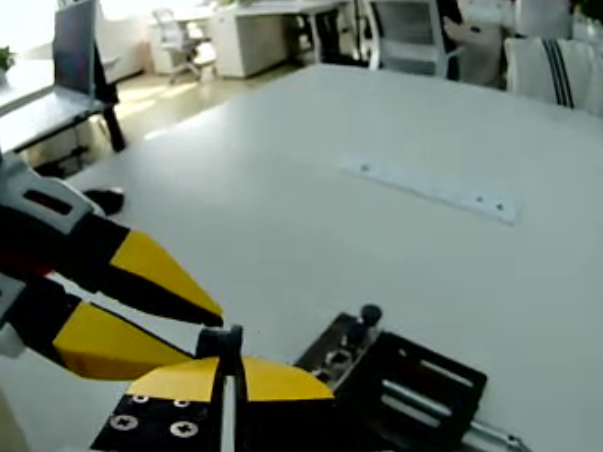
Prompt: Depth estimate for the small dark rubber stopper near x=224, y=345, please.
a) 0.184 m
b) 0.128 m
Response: b

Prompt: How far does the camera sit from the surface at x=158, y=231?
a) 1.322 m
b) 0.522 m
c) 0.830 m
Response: b

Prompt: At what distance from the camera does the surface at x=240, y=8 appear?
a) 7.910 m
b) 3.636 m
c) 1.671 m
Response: b

